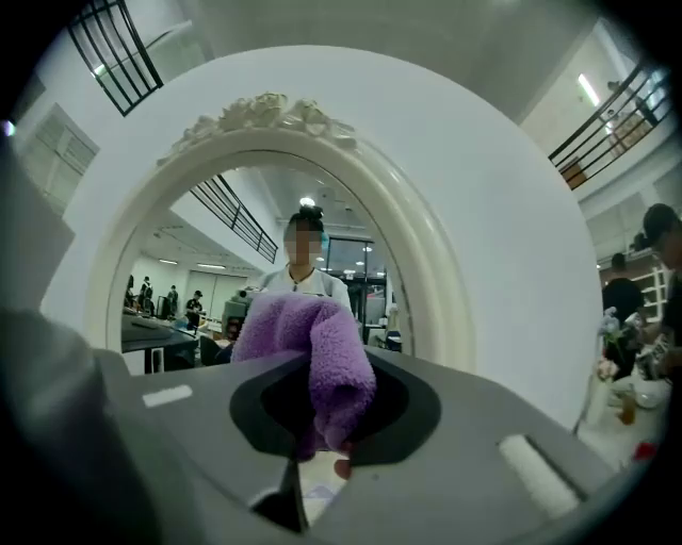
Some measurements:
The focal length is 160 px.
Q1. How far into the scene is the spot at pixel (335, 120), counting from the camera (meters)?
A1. 0.149

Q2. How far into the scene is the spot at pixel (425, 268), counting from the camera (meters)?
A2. 0.118

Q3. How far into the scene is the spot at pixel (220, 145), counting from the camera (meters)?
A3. 0.161

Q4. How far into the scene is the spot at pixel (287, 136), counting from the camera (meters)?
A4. 0.159

